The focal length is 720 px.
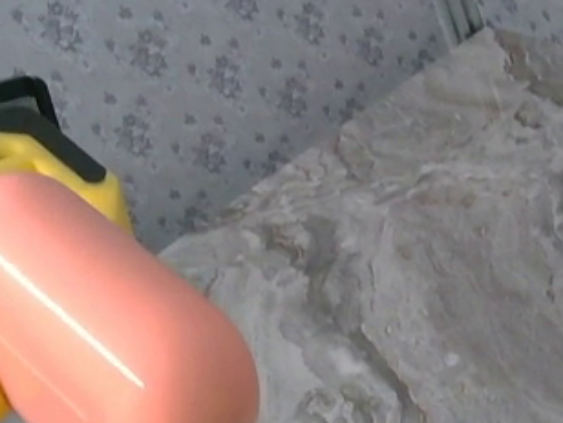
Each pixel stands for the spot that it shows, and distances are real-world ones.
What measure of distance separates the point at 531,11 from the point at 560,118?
20.0cm

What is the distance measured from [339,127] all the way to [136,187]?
0.824 feet

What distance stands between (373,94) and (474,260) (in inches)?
15.32

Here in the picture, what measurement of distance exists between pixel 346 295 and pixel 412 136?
213 mm

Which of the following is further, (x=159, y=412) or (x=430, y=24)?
(x=430, y=24)

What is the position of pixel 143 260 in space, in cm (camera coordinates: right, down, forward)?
(-1.9, 0.7, 10.2)

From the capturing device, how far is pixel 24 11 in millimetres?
691

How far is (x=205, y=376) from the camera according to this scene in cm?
9.0

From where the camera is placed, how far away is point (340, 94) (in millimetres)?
858

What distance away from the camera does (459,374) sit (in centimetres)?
46.1

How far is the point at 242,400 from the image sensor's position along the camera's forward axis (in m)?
0.09

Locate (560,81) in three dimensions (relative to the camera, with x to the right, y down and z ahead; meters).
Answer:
(0.272, -0.127, 0.667)

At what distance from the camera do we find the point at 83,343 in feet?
0.31

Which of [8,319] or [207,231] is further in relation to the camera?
[207,231]

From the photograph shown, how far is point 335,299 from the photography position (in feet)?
1.89

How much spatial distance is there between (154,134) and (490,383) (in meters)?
0.47

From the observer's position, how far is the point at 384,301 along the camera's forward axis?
0.55 m

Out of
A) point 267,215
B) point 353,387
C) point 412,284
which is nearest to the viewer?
point 353,387

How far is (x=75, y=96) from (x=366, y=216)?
31.8 cm

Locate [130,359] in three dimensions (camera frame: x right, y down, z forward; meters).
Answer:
(-0.018, 0.018, 0.090)

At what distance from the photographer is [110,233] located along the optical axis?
0.11 metres

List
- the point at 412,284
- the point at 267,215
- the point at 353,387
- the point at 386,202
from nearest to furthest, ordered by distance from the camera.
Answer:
the point at 353,387 → the point at 412,284 → the point at 386,202 → the point at 267,215

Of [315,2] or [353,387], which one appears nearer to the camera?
[353,387]
